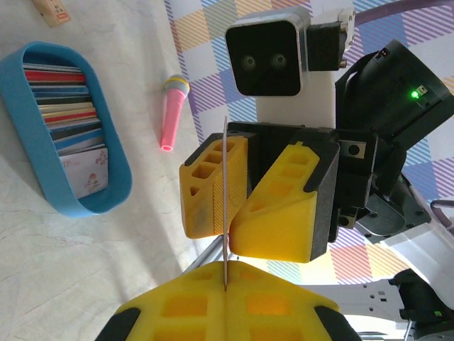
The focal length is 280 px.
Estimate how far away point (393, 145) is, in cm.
21.8
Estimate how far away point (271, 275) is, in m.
0.08
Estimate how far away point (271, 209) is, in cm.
10.9
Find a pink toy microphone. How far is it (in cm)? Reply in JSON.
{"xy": [170, 114], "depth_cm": 56.5}
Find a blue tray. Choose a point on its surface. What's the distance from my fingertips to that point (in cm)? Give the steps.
Where the fingertips would meet: pixel (225, 277), depth ≈ 9.3 cm
Blue tray: pixel (113, 191), depth ≈ 36.2 cm
Forward = object depth − fingertip depth = 36.2 − 9.3 = 26.9 cm
Right of the fingertips ≈ -14.3 cm
Down from the fingertips ≈ -0.9 cm
Straight-line distance = √(forward² + right² + down²) = √(26.9² + (-14.3)² + (-0.9)²) = 30.5 cm
